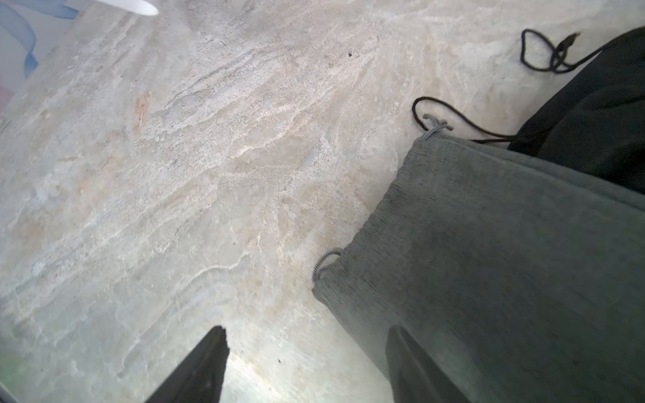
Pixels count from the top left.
Which is at less depth: point [70, 332] or point [542, 85]?
=> point [70, 332]
Please report the distance between the lens and point [338, 10].
=> ~32.2 centimetres
Which is nearer in depth, point [301, 218] or point [71, 64]?
=> point [301, 218]
Is it point [35, 12] or point [271, 241] that's closer to the camera?
=> point [271, 241]
how far between point [271, 241] and point [35, 12]
=> ~49.0 centimetres
Can you estimate how far point [542, 85] is from point [71, 64]?
=> ~59.8 centimetres
